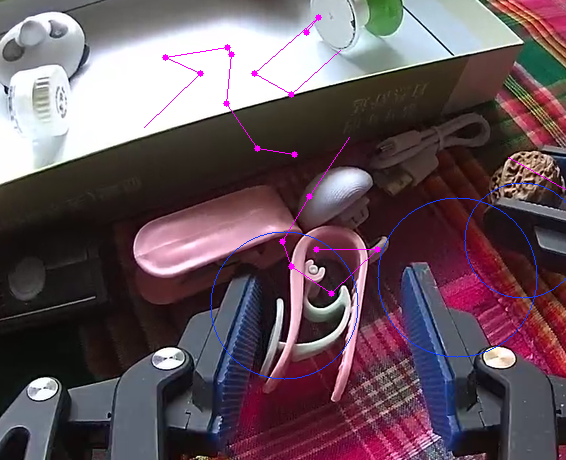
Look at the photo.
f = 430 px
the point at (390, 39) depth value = 19.6 cm
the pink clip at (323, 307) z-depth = 12.1 cm
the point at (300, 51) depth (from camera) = 18.6 cm
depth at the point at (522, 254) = 14.2 cm
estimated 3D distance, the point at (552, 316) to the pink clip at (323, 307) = 8.3 cm
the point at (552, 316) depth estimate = 13.0 cm
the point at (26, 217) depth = 11.5 cm
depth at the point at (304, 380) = 12.0 cm
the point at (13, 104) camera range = 13.1 cm
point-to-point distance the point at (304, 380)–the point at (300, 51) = 14.1 cm
